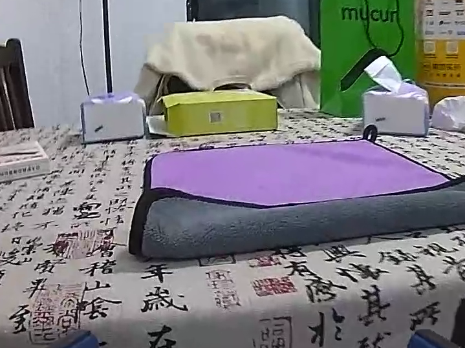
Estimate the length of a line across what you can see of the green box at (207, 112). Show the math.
Real span ≈ 17.5 cm
Edge pixels: (164, 115), (277, 108)
Span in pixels = √((277 − 164)² + (115 − 108)²) = 113 px
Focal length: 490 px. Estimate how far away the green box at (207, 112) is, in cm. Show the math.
Depth = focal length × real span ÷ span in pixels = 490 × 17.5 ÷ 113 = 75.9 cm
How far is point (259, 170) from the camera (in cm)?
48.8
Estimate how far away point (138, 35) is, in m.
2.010
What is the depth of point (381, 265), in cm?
28.2
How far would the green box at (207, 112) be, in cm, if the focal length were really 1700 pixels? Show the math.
Depth = focal length × real span ÷ span in pixels = 1700 × 17.5 ÷ 113 = 263.3 cm
